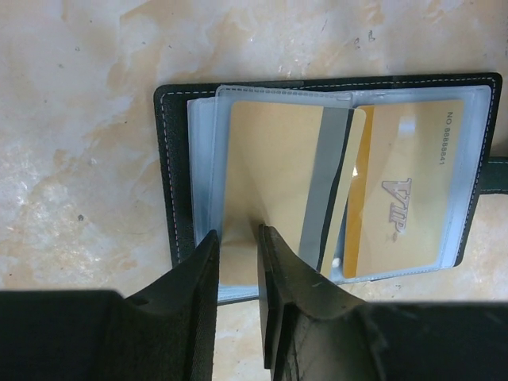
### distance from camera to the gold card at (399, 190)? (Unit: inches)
approx. 6.5 in

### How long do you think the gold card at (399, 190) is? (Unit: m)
approx. 0.086 m

